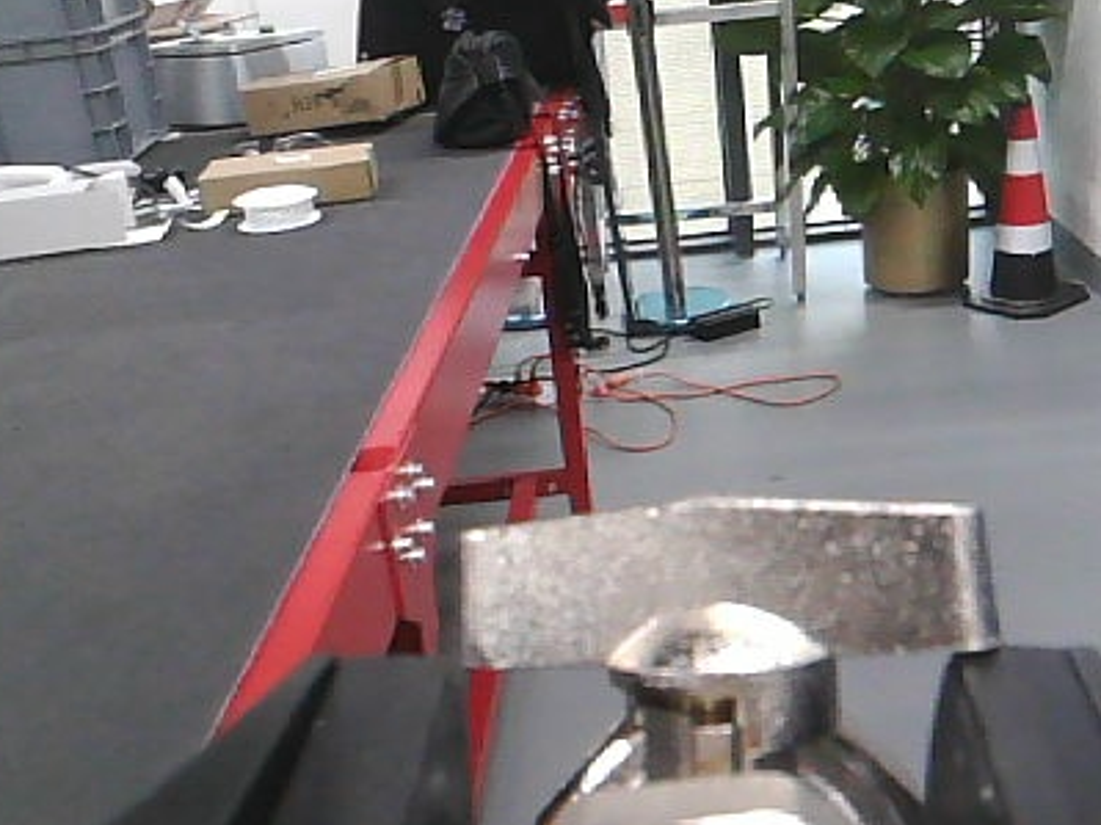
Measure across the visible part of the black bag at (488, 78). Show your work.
Physical size ≈ 17.6 cm
Edges: (488, 31), (488, 147)
Size in the image = 147 - 31 = 116 px
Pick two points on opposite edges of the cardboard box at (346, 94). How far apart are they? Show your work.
Physical size ≈ 30.2 cm
Edges: (247, 111), (421, 83)
Size in the image = sqrt((421 - 247)^2 + (111 - 83)^2) = 176 px
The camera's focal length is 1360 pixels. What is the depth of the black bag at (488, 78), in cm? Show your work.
Distance from the camera = focal length * physical size / size in the image = 1360 * 17.6 / 116 = 206.3 cm
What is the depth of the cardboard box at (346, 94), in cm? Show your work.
Distance from the camera = focal length * physical size / size in the image = 1360 * 30.2 / 176 = 233.4 cm
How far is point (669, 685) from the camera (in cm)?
10.6
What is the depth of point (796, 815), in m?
0.099
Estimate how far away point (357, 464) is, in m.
0.988
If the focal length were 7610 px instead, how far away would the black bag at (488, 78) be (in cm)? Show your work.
Distance from the camera = focal length * physical size / size in the image = 7610 * 17.6 / 116 = 1154.6 cm
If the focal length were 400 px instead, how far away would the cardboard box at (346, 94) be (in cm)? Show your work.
Distance from the camera = focal length * physical size / size in the image = 400 * 30.2 / 176 = 68.6 cm
